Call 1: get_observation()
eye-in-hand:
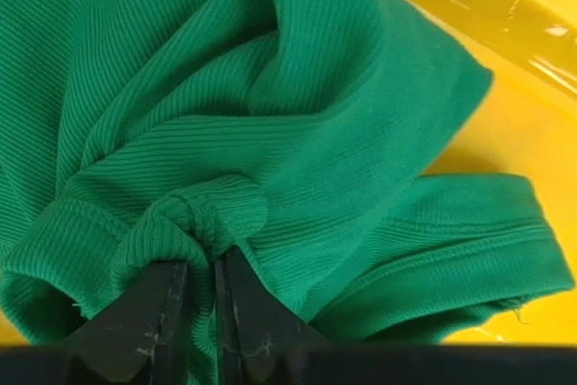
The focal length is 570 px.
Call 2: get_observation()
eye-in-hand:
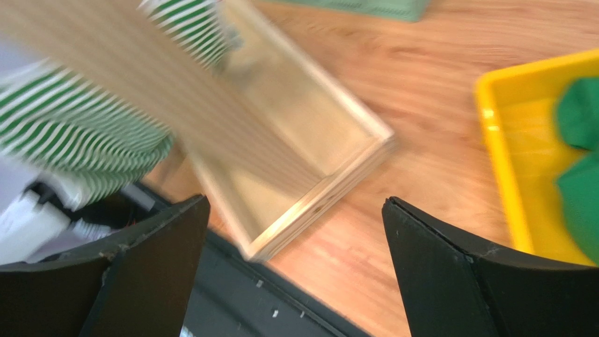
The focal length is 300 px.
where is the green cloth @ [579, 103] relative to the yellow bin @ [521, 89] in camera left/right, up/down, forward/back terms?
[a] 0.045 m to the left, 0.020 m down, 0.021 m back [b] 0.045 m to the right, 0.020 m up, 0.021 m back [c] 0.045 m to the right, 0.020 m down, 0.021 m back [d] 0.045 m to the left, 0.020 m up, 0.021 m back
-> c
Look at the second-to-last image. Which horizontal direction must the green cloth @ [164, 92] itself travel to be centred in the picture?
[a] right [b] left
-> a
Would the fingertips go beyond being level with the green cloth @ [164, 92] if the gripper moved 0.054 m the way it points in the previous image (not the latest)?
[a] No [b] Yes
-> b
